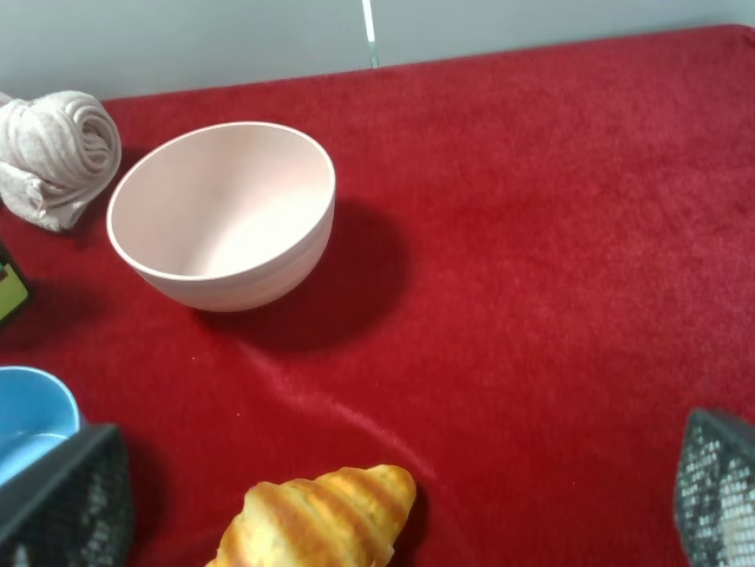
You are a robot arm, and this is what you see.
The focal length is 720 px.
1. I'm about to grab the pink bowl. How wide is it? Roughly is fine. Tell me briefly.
I'd estimate 15 centimeters.
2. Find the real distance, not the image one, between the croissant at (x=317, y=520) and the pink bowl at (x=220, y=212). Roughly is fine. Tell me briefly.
Approximately 27 centimeters.
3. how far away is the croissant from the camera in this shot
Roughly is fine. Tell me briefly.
The croissant sits about 34 centimeters away.
